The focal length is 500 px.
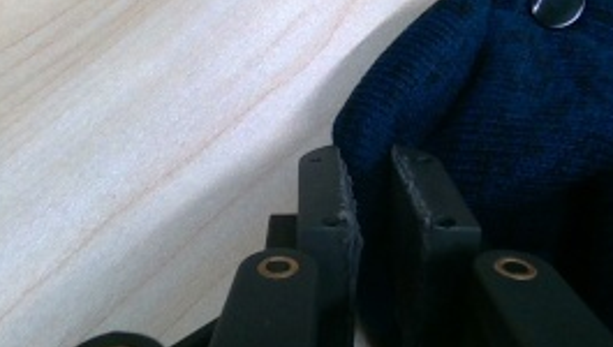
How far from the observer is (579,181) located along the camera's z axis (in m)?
0.094

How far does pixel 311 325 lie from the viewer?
6.1 centimetres

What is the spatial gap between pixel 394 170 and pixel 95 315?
69 millimetres

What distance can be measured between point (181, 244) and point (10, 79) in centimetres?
5.5

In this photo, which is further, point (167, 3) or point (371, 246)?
point (167, 3)

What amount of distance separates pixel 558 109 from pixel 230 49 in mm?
75

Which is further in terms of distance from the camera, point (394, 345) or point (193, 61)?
point (193, 61)

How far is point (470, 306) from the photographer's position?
7.4 cm

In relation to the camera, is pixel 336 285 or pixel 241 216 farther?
pixel 241 216

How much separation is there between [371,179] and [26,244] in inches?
2.92

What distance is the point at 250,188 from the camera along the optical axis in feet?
0.381

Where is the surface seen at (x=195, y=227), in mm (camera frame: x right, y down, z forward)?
(-25, 12, 113)

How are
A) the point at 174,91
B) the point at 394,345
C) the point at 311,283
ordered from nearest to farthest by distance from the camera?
the point at 311,283 → the point at 394,345 → the point at 174,91

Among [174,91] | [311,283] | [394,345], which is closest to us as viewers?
[311,283]

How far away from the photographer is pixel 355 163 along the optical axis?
0.312ft

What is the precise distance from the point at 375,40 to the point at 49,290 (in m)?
0.095

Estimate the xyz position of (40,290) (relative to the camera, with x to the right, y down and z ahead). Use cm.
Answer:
(-5.5, 2.4, 10.7)

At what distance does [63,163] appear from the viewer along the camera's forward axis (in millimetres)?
113

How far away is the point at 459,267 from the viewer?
0.246ft

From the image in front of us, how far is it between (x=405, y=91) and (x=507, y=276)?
0.129 feet

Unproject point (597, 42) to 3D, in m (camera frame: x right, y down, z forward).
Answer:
(0.064, -0.029, 0.107)

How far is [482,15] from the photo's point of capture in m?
0.104

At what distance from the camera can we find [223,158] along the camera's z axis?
0.384ft
